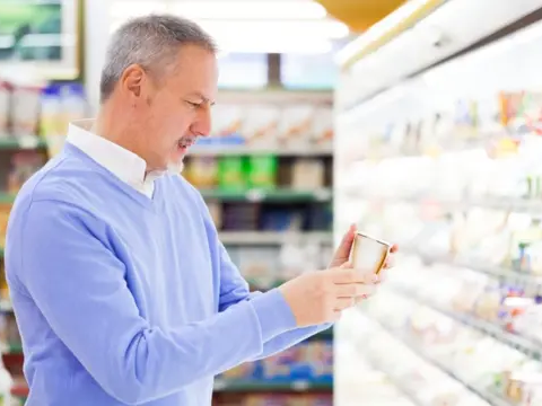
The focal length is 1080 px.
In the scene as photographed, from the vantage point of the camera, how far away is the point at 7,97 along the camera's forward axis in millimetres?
6687

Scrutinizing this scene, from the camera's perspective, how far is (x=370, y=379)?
5140 mm

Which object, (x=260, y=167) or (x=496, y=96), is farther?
(x=260, y=167)

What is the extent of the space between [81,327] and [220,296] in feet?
2.00

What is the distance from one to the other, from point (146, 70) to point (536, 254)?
1.53 m

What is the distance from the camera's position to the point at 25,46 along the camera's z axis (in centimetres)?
683

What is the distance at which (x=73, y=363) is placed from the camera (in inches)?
79.8

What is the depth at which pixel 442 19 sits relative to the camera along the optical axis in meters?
3.57

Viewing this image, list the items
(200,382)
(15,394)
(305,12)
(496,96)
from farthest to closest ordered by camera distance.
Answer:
(305,12) → (15,394) → (496,96) → (200,382)

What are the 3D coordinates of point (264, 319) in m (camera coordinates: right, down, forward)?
(-0.01, 0.21, 1.93)

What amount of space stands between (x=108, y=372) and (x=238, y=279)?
0.66 meters

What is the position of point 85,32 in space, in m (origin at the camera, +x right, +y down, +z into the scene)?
(-1.20, -1.10, 6.99)

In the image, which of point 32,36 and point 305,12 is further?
point 305,12

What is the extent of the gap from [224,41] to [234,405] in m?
3.30

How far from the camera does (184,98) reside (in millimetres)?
2043

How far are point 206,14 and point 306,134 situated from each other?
6.94ft

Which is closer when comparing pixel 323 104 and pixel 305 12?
pixel 323 104

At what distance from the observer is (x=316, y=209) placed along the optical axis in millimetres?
7017

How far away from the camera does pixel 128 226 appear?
2.07 meters

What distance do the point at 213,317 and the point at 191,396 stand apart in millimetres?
319

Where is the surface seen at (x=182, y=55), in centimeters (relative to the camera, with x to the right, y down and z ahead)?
(-17, -28, 204)

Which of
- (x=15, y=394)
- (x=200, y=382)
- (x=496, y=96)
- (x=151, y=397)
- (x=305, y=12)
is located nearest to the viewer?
(x=151, y=397)

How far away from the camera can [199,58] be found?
2.06 metres
